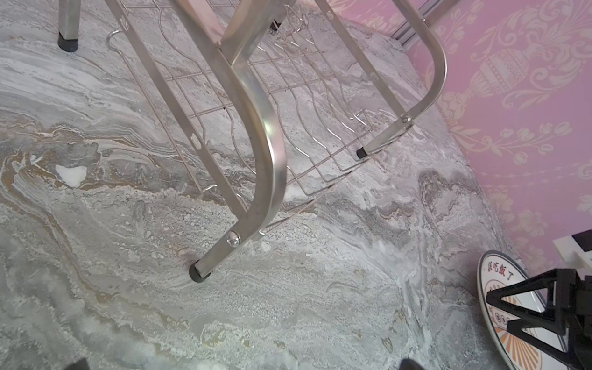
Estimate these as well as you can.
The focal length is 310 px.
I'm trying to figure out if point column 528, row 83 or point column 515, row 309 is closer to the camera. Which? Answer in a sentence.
Point column 515, row 309 sits closer.

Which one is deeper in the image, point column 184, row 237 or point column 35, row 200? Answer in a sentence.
Point column 184, row 237 is the more distant one.

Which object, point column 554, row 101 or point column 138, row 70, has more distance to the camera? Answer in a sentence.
Point column 554, row 101 lies farther out.

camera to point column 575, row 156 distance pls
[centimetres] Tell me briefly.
Maybe 67.1 cm.

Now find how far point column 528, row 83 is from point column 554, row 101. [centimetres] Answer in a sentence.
It comes to 5.4 cm.

